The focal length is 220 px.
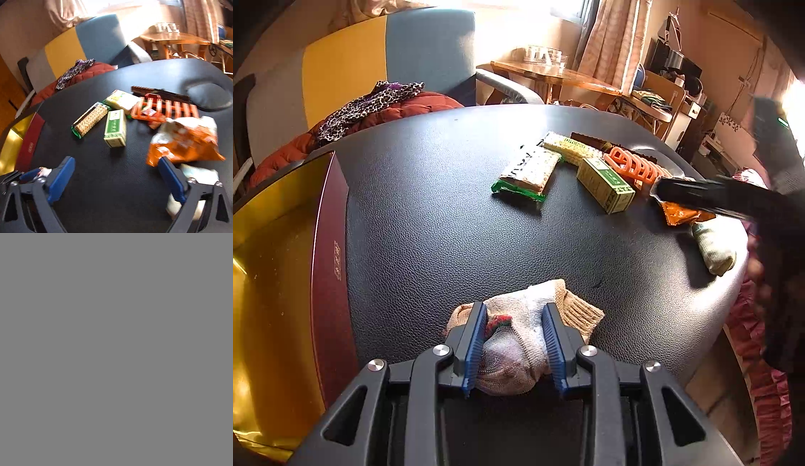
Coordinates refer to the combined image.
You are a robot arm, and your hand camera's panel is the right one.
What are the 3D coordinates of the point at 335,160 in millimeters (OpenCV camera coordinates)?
(-185, -92, 157)

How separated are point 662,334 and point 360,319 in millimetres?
246

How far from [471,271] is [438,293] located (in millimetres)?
30

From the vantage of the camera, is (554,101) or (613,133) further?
(554,101)

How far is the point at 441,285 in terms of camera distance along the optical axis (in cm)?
15.6

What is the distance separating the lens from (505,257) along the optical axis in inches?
6.98

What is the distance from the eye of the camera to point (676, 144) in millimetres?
1528

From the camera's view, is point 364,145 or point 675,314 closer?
point 675,314

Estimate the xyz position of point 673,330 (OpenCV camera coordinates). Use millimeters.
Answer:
(145, 73, 152)

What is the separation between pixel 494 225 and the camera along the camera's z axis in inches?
7.75

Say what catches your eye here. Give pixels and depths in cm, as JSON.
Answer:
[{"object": "green box", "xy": [606, 184], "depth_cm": 21.8}, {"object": "black table", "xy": [433, 215], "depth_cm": 19.6}, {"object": "yellow wafer pack", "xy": [569, 147], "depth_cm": 27.6}, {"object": "cracker pack", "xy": [530, 173], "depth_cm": 22.3}, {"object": "rolled cream sock", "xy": [519, 319], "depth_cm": 11.6}, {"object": "orange plastic rack", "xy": [633, 167], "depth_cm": 26.1}]

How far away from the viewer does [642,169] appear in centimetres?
25.8

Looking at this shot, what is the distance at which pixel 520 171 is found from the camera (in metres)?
0.222

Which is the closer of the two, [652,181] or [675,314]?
[675,314]

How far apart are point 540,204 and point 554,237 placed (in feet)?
0.146

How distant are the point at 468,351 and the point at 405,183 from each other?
0.685 feet

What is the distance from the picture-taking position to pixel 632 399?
6.1 cm

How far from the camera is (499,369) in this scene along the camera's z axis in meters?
0.100
